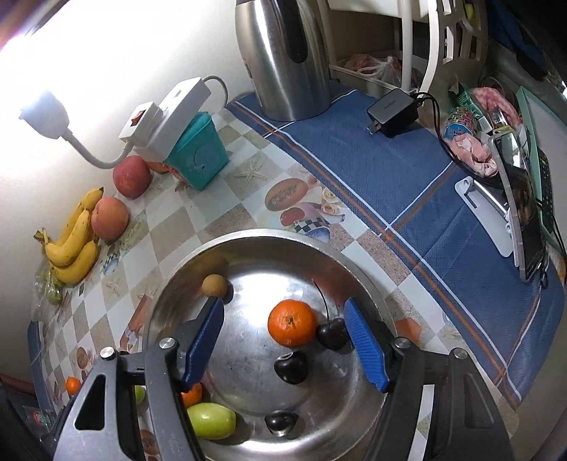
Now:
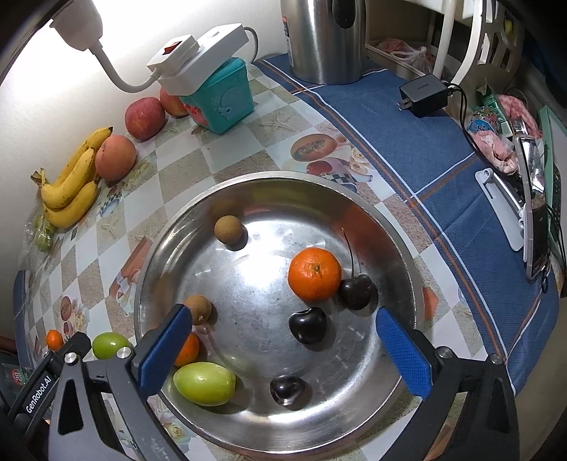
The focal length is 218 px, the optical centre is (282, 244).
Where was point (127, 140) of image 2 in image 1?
[118, 201]
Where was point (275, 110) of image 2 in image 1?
[248, 157]
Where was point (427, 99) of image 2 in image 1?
[396, 117]
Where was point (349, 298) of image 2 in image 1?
[327, 341]
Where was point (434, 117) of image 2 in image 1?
[406, 133]
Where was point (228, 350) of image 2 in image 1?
[227, 392]
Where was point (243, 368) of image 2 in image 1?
[242, 406]
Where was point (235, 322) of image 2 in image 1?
[230, 367]
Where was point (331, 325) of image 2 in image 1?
[314, 365]
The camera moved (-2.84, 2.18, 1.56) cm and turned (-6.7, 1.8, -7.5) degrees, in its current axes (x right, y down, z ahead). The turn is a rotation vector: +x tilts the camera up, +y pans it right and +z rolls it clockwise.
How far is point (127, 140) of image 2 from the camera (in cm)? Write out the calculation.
Same point in image 1: (118, 201)
Lens distortion: too large to triangulate
Estimated depth ~ 23.6 cm
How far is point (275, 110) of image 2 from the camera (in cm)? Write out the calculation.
Same point in image 1: (248, 157)
Lens distortion: too large to triangulate
Estimated depth ~ 25.1 cm
